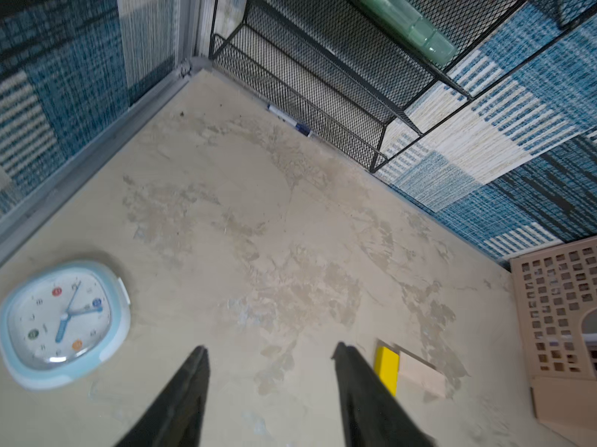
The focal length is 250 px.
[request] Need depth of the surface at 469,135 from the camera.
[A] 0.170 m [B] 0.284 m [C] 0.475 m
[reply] C
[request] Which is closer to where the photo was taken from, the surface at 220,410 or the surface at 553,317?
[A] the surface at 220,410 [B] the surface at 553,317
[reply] A
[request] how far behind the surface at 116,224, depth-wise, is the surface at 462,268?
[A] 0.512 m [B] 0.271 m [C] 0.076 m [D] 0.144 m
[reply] B
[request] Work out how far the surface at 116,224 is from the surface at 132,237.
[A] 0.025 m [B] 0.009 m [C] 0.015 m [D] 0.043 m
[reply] A
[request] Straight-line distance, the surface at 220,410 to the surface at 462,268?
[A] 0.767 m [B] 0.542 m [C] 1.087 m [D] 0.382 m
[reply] B
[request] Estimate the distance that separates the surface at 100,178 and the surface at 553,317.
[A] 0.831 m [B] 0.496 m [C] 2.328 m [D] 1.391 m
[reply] A
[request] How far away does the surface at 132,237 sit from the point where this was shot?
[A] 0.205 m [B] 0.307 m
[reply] B
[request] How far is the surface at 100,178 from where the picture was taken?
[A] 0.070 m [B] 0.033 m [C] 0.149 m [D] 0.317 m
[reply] D
